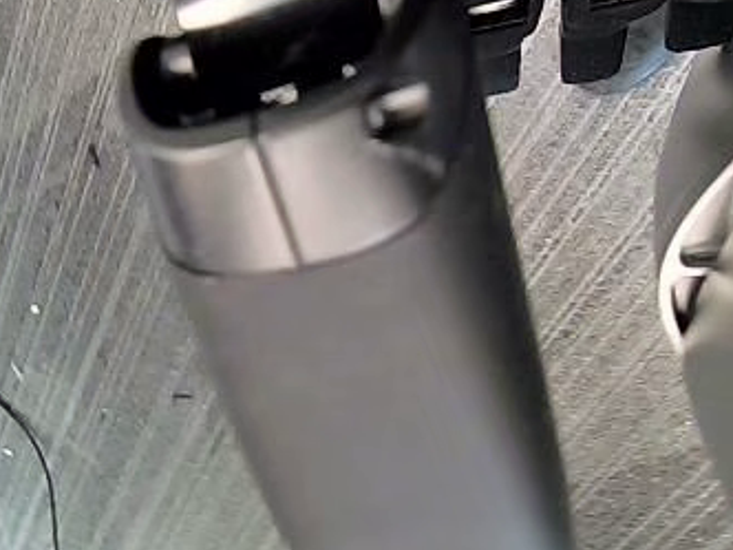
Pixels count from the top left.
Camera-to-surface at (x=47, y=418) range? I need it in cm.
The estimated depth of the surface at (x=47, y=418) from the camera is 77.4 cm.
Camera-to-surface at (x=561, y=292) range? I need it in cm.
The estimated depth of the surface at (x=561, y=292) from the camera is 55.7 cm.
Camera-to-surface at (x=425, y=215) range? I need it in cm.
The estimated depth of the surface at (x=425, y=215) from the camera is 4.6 cm.
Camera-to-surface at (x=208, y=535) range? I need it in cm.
The estimated depth of the surface at (x=208, y=535) from the camera is 78.8 cm.
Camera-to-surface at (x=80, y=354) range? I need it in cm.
The estimated depth of the surface at (x=80, y=354) from the camera is 74.2 cm.
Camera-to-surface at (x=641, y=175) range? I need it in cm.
The estimated depth of the surface at (x=641, y=175) from the camera is 51.7 cm.
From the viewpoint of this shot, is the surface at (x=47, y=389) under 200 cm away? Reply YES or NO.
YES
